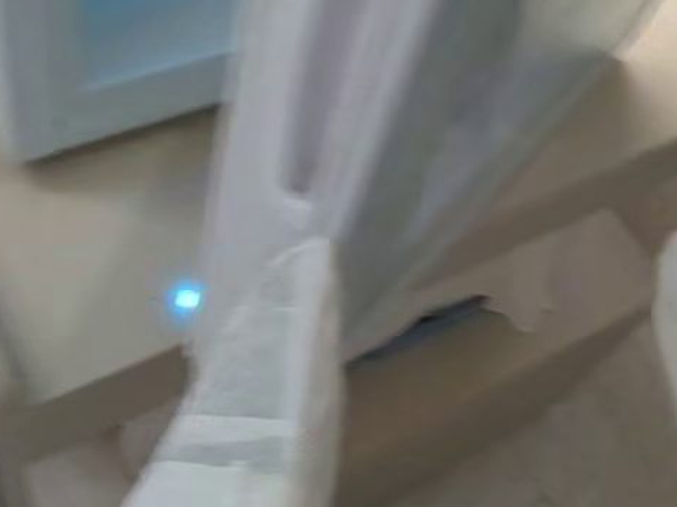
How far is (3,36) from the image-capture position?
36.8 centimetres

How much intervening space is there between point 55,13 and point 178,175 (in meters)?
0.133

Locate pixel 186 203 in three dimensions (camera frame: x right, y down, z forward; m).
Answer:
(-0.076, -0.025, 0.484)

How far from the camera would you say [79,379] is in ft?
1.388

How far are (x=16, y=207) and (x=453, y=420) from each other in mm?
651

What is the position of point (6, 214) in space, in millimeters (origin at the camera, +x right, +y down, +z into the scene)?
(-156, -18, 461)

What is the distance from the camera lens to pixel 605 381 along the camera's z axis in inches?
60.11

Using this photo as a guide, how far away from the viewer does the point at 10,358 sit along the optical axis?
1.379 ft

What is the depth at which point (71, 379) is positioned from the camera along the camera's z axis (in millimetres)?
423

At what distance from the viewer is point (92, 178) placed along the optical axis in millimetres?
480

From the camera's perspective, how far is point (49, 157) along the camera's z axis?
1.576 ft

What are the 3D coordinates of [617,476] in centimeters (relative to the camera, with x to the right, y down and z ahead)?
(45.4, 36.2, 145.9)

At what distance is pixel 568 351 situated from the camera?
1099mm

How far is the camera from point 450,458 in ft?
3.956

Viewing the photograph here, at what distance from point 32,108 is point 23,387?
119 mm
